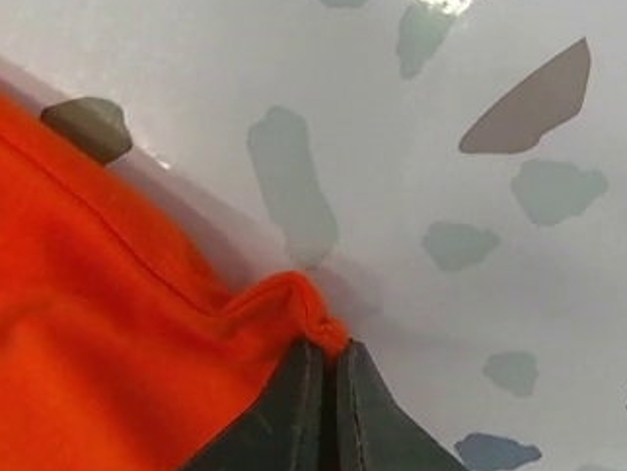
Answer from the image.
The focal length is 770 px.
Operator: camera to point (421, 143) distance pls
Robot: Approximately 13.8 centimetres
Operator: How far away from the viewer does point (84, 275) sit?
Robot: Approximately 14.2 centimetres
Operator: distance from camera to point (189, 139)?
Robot: Approximately 13.6 centimetres
Operator: What is the depth value of point (376, 180)?
Robot: Approximately 14.1 centimetres
Operator: depth from camera for point (110, 123)
Robot: Approximately 13.4 centimetres
Operator: From the camera, how far is point (201, 341)?
Robot: Approximately 14.7 centimetres
Operator: From where this photo was taken, how far away is point (258, 316)?
Robot: Approximately 14.6 centimetres
Operator: Give an estimate of the distance between point (376, 180) and point (110, 123).
Robot: Approximately 4.8 centimetres
